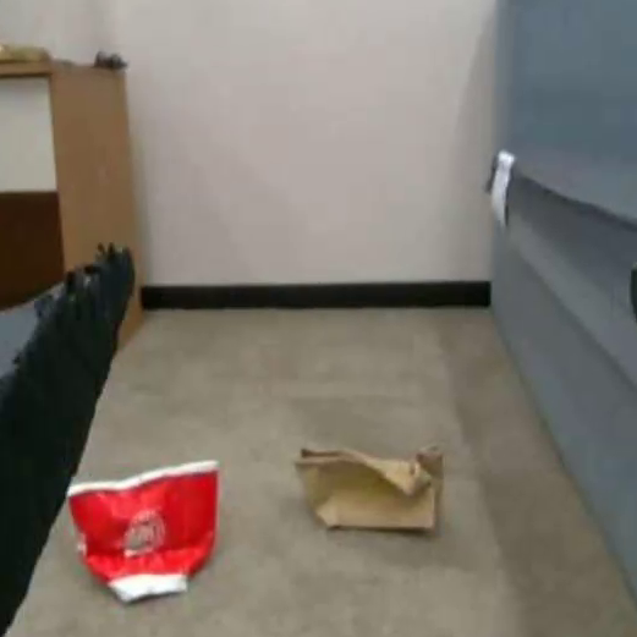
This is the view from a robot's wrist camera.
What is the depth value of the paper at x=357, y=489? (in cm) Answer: approximately 74.3 cm
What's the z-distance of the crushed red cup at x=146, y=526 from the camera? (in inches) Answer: approximately 26.2 in
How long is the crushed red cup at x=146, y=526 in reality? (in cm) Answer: approximately 15.0 cm
